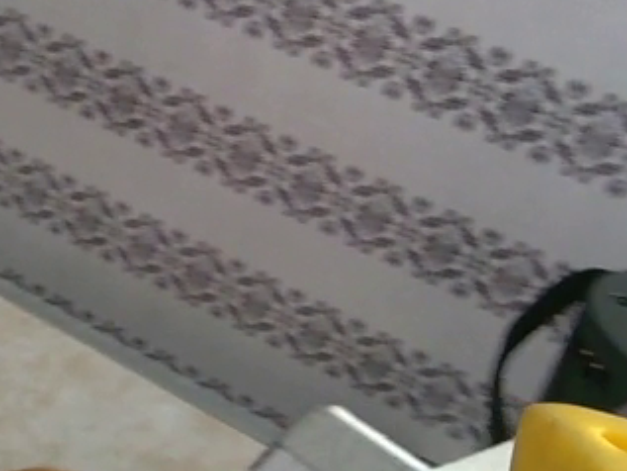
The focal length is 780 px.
Input: What's the range from the camera to the patterned wall @ (339, 32)?
1: 6.0 inches
2: 23.3 inches
3: 45.7 inches
4: 11.9 inches
Output: 2
Input: What's the distance to point (497, 280) from the camera position?
1: 25.8 inches
2: 15.0 inches
Output: 1
Input: From the camera's point of view, which is nearer: point (550, 167) or point (20, 200)?
1: point (550, 167)
2: point (20, 200)
Output: 1
Input: What's the camera depth reading for point (277, 177)?
1: 26.0 inches
2: 16.6 inches
3: 40.5 inches
4: 10.7 inches
Output: 1
